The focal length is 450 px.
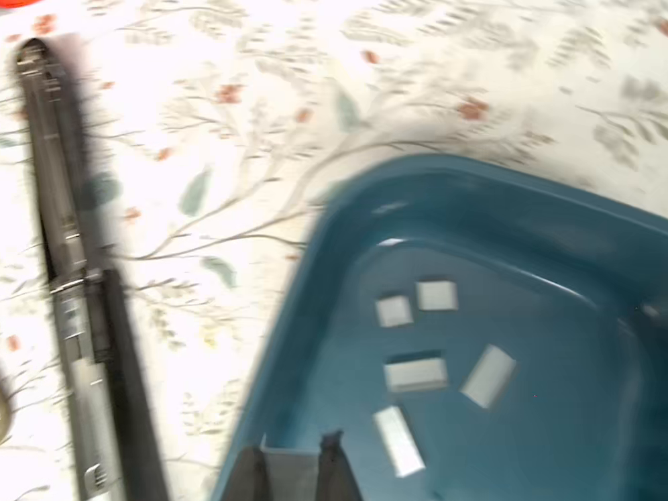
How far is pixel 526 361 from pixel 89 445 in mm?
203

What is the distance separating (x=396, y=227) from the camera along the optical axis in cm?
23.4

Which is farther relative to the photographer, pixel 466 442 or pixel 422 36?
pixel 422 36

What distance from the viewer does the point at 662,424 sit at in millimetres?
210

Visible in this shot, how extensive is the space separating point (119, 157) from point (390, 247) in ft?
0.54

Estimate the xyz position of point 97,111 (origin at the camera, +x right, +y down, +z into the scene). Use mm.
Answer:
(-148, -81, 263)

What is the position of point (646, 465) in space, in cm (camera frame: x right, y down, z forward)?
(13.0, 8.4, 21.1)

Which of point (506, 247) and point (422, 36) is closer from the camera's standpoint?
point (506, 247)

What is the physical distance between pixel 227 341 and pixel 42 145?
14.2 cm

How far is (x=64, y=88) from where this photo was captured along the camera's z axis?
9.67 inches

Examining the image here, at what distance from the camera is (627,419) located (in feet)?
0.71

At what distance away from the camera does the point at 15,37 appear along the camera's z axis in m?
0.28

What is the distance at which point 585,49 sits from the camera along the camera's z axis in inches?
9.80

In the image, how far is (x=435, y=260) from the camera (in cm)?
23.4

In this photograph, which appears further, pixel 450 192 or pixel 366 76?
pixel 366 76

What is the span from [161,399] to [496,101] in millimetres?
230

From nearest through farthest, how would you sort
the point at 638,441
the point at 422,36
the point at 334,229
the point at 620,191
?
1. the point at 334,229
2. the point at 638,441
3. the point at 620,191
4. the point at 422,36

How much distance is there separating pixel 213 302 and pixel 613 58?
9.63 inches

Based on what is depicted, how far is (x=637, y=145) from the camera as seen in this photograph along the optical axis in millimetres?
239

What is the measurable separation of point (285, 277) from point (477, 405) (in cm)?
10.8

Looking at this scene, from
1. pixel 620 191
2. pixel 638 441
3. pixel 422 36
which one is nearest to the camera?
pixel 638 441

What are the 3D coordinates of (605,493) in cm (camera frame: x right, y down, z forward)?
(11.4, 9.6, 21.3)

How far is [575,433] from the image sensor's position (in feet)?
0.71
